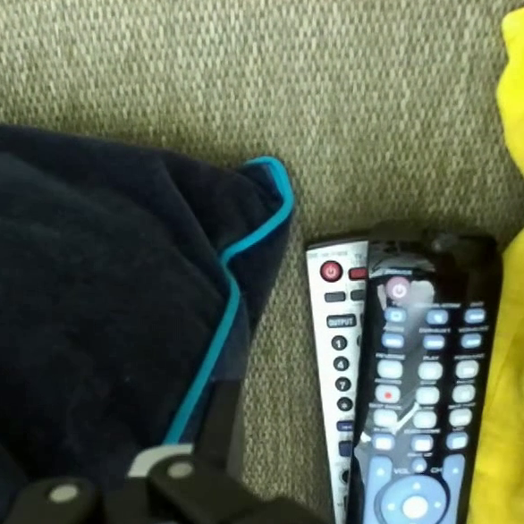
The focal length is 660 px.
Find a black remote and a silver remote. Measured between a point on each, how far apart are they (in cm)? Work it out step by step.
Black remote: pixel (432, 267), depth ≈ 22.3 cm
Silver remote: pixel (336, 254), depth ≈ 25.3 cm
Gap in the image plane ≈ 3.2 cm
Depth gap = 25.3 - 22.3 = 3.0 cm
Total distance = sqrt(gap in the image plane^2 + depth gap^2) = sqrt(3.2^2 + 3.0^2) = 4.4 cm
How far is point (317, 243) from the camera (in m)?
0.254
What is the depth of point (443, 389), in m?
0.236
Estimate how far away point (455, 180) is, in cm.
24.7
